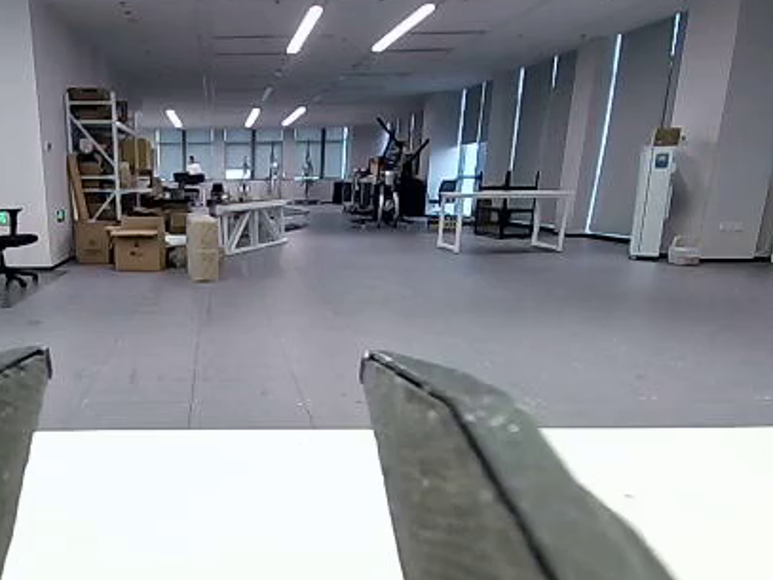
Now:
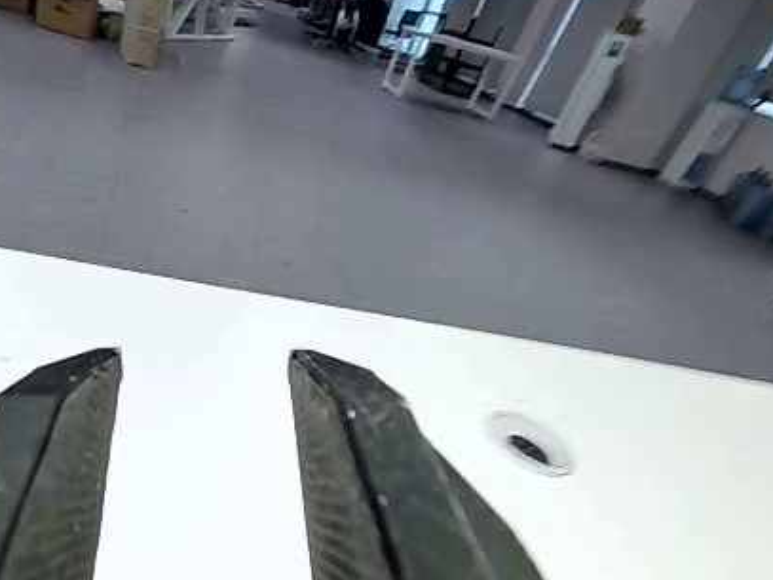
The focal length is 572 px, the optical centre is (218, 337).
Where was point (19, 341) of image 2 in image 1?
hidden
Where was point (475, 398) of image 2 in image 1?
hidden
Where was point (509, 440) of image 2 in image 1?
hidden
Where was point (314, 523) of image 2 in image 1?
on the gripper
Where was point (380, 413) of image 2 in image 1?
on the gripper
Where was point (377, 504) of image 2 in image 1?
on the gripper
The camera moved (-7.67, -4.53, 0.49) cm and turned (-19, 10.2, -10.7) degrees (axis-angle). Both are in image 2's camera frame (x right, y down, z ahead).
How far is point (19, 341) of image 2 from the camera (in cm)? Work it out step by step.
Match in image 1: hidden, so can't triangulate
Depth ≈ 33.4 cm
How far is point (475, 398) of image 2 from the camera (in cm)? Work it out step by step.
Match in image 1: hidden, so can't triangulate
Depth ≈ 38.5 cm
